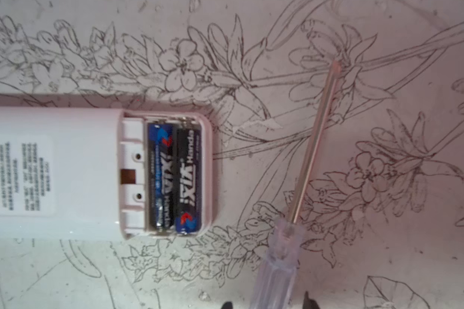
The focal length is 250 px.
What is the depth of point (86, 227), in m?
0.107
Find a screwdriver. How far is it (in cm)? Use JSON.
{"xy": [278, 267], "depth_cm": 12.6}
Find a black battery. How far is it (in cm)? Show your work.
Location: (188, 220)
Edge pixels: (188, 125), (188, 233)
Span in the image = 233 - 125 = 108 px
Real span ≈ 4.4 cm
Distance = focal length * real span / span in the image = 250 * 4.4 / 108 = 10.2 cm
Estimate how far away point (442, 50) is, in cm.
11.9
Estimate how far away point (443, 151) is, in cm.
12.3
